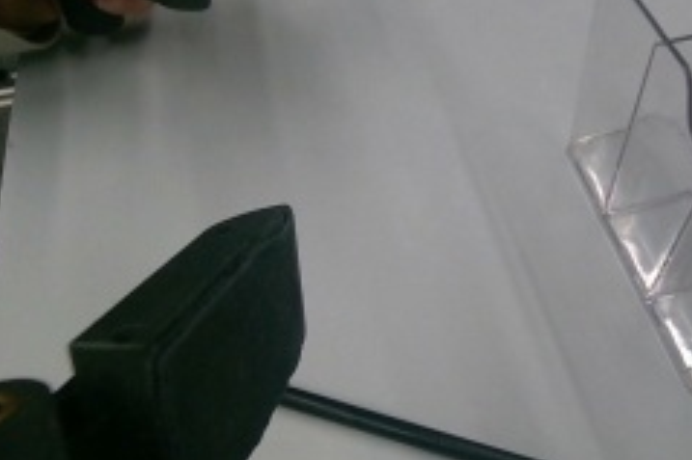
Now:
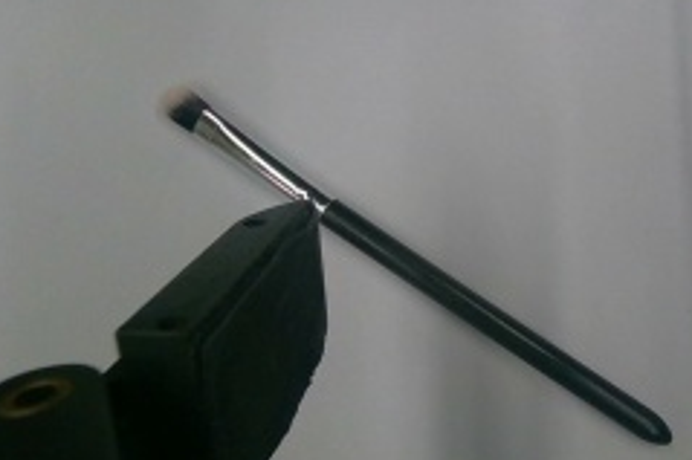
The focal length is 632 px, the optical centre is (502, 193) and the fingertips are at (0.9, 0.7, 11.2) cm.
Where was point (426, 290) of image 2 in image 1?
[358, 427]
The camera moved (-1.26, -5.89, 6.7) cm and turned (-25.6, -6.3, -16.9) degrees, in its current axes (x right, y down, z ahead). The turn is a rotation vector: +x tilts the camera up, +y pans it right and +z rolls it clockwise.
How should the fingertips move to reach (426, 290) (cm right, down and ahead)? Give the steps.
Match in image 1: (358, 427)
Lens distortion: small
Corrected for the turn = (358, 427) rotated by (25.6, 6.3, 16.9) degrees = (417, 98)
Disparity in y = 98 - 290 = -192 px
Pixels from centre = 98 - 193 = -95 px
Depth = (focal length · move down - pixels from centre · move ahead) / disparity = (632 · (-5.89) - (-95) · 6.7) / (-192) = (-3722.48 - (-636.5)) / (-192) = -3085.98 / (-192) = 16.1 cm
Right of the camera = (x - centre x) · depth / focal length = (426 - 502) · 16.1 / 632 = -1.9 cm
Down from the camera = (y - centre y) · depth / focal length = (290 - 193) · 16.1 / 632 = 2.5 cm
From the fingertips = (right, down, depth) - fingertips = (-1.9, 2.5, 16.1) - (0.9, 0.7, 11.2) = (-2.8, 1.8, 4.9) cm
Would the fingertips close on that exact spot? no
